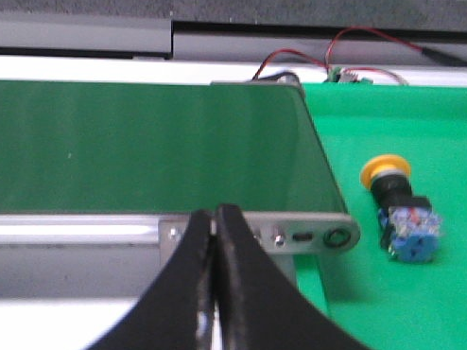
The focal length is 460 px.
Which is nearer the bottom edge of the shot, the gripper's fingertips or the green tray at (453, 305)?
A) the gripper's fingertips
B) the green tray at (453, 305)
B
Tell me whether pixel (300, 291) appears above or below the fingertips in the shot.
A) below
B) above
A
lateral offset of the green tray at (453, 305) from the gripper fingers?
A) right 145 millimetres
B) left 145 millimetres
A
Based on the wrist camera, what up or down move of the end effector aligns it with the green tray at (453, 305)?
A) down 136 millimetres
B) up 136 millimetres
A
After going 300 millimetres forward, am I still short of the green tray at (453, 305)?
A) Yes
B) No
B
